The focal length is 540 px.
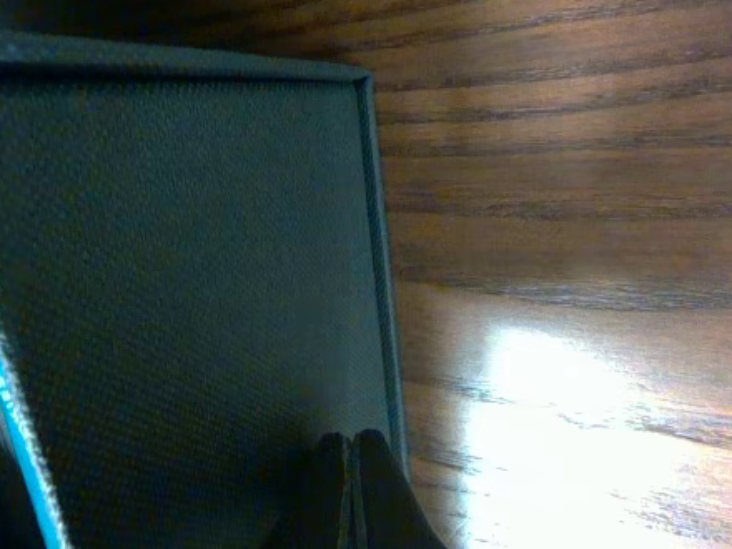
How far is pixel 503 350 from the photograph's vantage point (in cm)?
11.3

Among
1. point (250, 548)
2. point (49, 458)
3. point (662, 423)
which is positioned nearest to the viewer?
point (49, 458)

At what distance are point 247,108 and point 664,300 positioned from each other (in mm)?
78

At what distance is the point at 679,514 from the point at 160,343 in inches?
4.11

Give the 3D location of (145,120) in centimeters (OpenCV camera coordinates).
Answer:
(-2.6, -1.8, 6.3)

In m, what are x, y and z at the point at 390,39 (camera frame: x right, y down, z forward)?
(0.005, -0.045, 0.104)

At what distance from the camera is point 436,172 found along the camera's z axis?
0.354 ft

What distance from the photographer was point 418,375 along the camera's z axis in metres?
0.124

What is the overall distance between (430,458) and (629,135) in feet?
0.270

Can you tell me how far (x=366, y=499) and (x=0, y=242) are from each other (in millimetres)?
51

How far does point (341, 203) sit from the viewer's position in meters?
0.103

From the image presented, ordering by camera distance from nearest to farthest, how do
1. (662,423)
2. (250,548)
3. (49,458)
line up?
(49,458), (250,548), (662,423)

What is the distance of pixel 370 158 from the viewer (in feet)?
0.358

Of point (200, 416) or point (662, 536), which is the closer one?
point (200, 416)

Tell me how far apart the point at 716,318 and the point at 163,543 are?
94mm

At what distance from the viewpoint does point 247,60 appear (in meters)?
0.076

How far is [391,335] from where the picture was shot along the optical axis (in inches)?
4.69

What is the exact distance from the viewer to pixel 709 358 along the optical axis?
0.097 m

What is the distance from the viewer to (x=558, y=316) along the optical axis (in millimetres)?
106

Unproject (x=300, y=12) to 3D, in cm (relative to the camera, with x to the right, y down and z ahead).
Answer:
(-1.4, -5.4, 11.0)

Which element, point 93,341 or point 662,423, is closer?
point 93,341

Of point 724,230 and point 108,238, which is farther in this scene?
point 724,230
